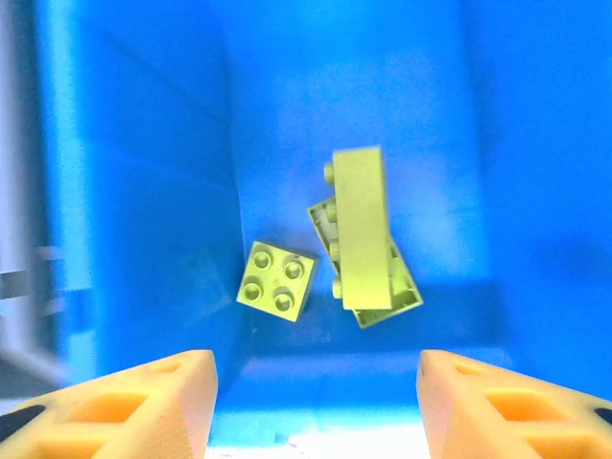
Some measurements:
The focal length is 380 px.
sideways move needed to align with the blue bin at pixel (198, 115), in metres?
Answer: left 0.054
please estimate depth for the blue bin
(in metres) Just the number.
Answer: 0.170
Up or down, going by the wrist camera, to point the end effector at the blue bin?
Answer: up
